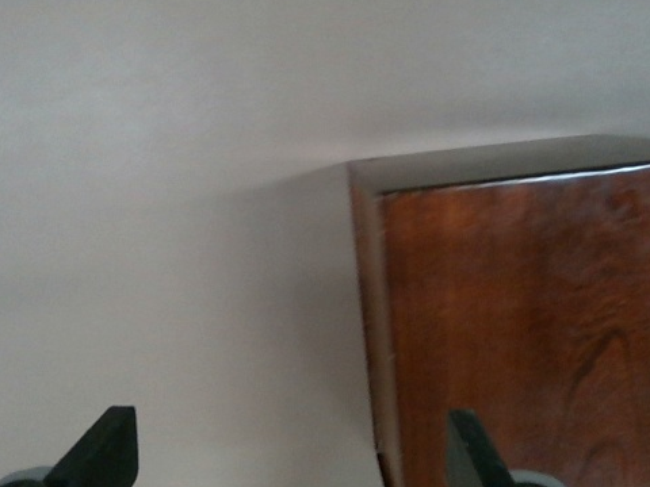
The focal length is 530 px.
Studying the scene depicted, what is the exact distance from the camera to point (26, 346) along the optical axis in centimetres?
57.0

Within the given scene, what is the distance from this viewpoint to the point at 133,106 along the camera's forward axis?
1.691ft

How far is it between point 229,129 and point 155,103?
7.7 centimetres

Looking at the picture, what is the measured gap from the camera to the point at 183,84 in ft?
1.68

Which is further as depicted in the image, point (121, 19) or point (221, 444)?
point (221, 444)

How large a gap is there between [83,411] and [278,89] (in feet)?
1.37

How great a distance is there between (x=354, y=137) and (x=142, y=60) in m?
0.22

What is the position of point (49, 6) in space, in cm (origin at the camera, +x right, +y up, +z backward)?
(-26.1, 22.5, -49.0)

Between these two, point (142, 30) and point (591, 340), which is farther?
point (142, 30)

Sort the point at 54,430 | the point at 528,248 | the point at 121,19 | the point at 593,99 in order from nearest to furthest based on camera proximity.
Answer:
the point at 528,248 < the point at 121,19 < the point at 593,99 < the point at 54,430

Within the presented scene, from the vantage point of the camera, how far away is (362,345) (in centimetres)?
58.8

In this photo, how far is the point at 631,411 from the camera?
15.05 inches

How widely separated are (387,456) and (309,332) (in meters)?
0.16

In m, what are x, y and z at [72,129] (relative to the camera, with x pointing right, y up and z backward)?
(-0.251, 0.114, -0.518)

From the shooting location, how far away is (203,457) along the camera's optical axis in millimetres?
614

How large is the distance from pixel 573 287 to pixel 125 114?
0.43 meters

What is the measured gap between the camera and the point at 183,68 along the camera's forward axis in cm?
50.9

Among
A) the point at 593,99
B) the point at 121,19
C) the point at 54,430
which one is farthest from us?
the point at 54,430

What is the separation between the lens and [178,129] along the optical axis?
1.716 feet

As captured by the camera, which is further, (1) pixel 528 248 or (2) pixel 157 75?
(2) pixel 157 75

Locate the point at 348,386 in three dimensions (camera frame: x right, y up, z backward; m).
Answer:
(0.027, -0.163, -0.600)

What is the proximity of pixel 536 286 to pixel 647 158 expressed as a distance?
0.373ft

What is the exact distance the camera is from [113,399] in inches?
23.23
